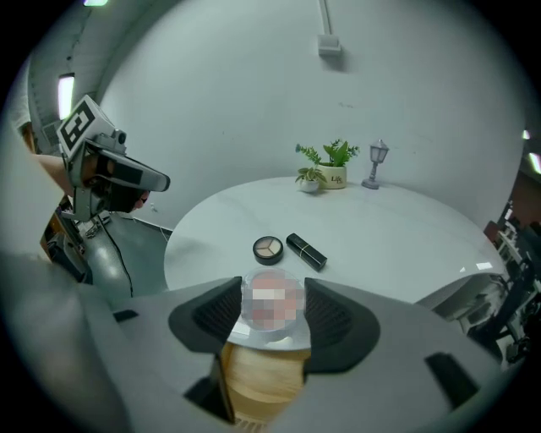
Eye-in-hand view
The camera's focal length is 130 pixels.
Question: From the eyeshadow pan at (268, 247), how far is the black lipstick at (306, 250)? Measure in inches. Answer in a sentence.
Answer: The vector from the eyeshadow pan at (268, 247) to the black lipstick at (306, 250) has a length of 2.4in.

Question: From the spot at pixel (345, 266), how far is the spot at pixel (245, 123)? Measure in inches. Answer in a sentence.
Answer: The vector from the spot at pixel (345, 266) to the spot at pixel (245, 123) has a length of 27.3in.

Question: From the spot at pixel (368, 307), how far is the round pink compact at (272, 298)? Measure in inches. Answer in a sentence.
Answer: The vector from the spot at pixel (368, 307) to the round pink compact at (272, 298) has a length of 2.8in.

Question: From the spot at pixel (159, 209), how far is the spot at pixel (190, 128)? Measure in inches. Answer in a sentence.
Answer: The vector from the spot at pixel (159, 209) to the spot at pixel (190, 128) has a length of 42.9in.

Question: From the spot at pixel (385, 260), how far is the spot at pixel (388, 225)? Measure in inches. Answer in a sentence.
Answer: The vector from the spot at pixel (385, 260) to the spot at pixel (388, 225) has a length of 5.0in.

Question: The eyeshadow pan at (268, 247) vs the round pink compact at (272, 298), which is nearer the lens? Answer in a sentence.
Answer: Of the eyeshadow pan at (268, 247) and the round pink compact at (272, 298), the shallower in depth is the round pink compact.

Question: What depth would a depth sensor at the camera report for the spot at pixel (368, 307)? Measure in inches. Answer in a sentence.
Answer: In camera coordinates, the spot at pixel (368, 307) has a depth of 1.9in.

